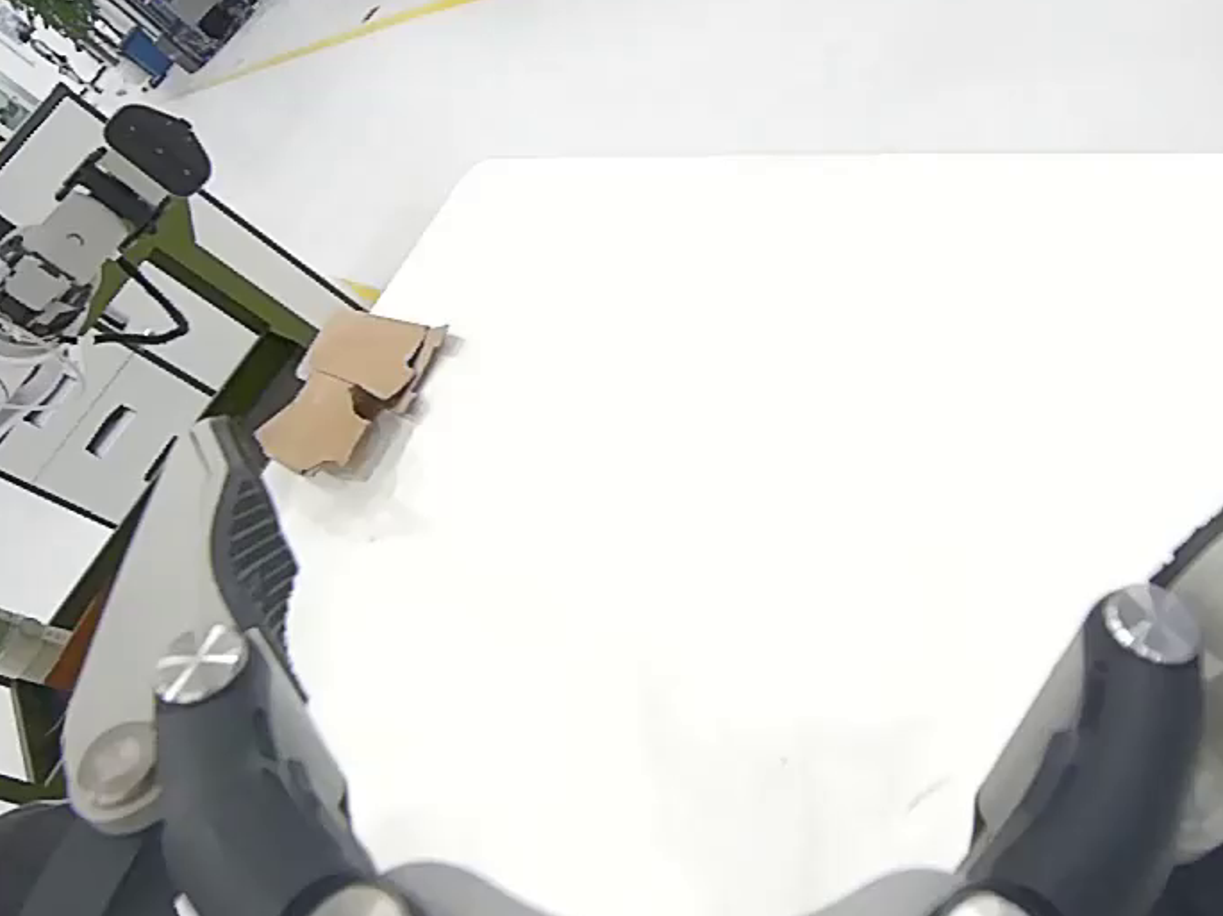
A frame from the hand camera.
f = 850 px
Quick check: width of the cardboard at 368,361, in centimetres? 14.1
